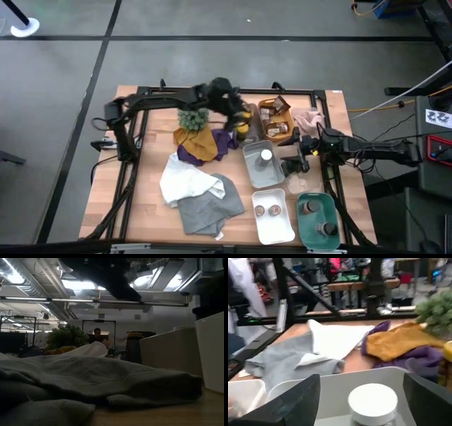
From the hand's current position, the jar at column 373, row 409 is to the right.
In the pointing direction, the distance still to close between the jaws and the jar at column 373, row 409 is 2.9cm.
